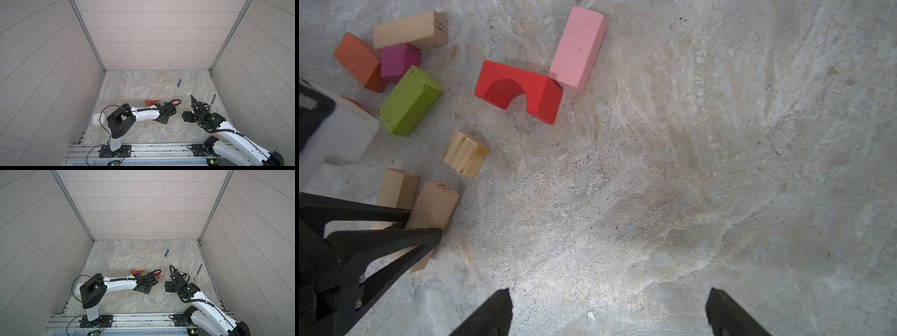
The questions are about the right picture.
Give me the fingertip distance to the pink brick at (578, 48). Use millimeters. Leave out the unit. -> 174
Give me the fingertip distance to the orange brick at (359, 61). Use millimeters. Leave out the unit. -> 333
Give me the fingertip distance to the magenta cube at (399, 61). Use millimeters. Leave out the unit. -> 288
